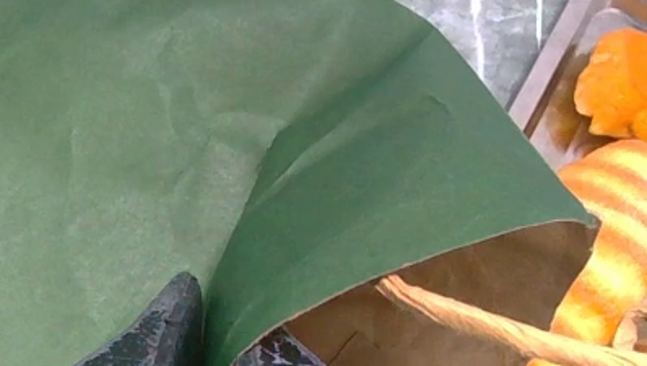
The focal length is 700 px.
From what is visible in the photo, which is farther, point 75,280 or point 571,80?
point 571,80

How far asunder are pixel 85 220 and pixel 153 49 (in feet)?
0.229

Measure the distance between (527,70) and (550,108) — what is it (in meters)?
0.024

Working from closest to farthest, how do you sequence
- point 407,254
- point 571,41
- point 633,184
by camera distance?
1. point 407,254
2. point 633,184
3. point 571,41

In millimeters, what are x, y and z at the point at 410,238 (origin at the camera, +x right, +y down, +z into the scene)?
(14, 9, 119)

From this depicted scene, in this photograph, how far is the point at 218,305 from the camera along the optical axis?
0.403ft

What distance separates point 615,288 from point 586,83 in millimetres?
119

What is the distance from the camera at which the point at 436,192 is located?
0.129 metres

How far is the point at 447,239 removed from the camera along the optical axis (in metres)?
0.118

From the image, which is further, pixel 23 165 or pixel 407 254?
pixel 23 165

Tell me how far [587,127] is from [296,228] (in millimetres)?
307

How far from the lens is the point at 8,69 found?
0.853 feet

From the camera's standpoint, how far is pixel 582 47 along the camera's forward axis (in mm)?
413

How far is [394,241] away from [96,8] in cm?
19.4

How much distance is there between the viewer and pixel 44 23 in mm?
264

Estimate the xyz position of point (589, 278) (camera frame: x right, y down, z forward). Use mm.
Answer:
(115, 42, 320)

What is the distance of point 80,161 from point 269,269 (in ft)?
0.523

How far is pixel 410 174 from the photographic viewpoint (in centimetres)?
13.5

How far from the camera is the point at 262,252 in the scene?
131 mm

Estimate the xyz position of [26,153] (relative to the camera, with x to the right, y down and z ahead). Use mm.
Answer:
(-112, -11, 255)

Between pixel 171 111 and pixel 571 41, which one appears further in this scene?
pixel 571 41

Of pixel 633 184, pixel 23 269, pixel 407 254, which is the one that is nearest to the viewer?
pixel 407 254

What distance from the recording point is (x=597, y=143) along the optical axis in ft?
1.308
